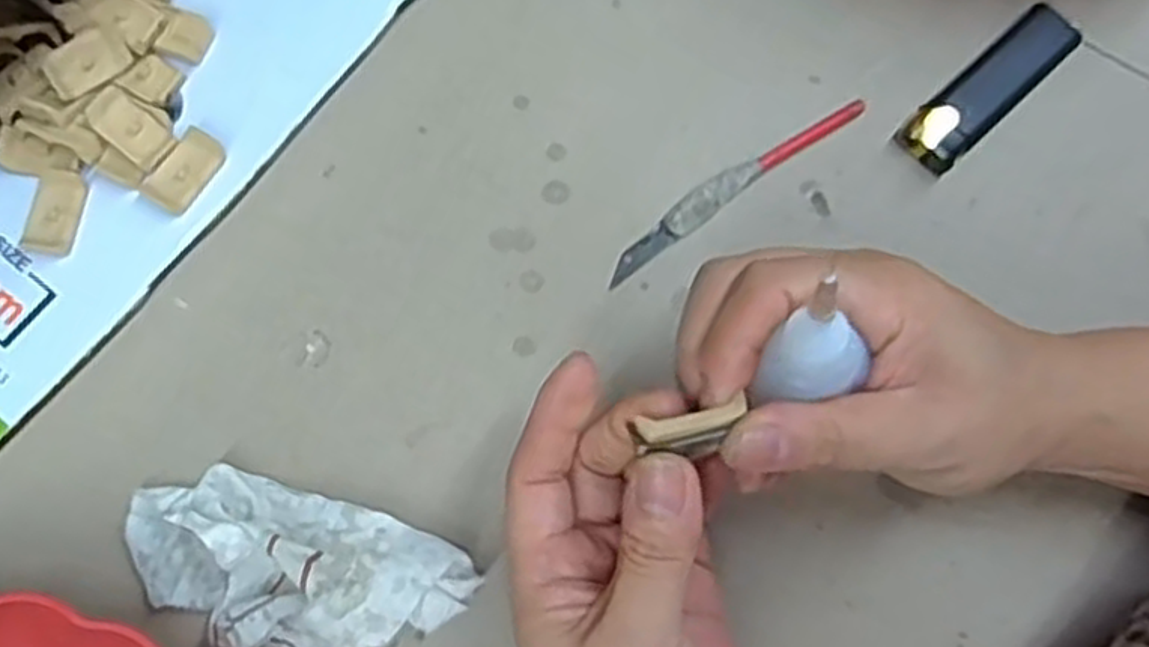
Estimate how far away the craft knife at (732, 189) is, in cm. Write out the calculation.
Opposite edges: (608, 281), (863, 103)
True size across the view ≈ 11.9 cm
Size in the image = √((863 − 608)² + (281 − 103)²) = 311 px
Focal length ≈ 1010 px
Depth = focal length × true size / size in the image = 1010 × 11.9 / 311 = 38.6 cm
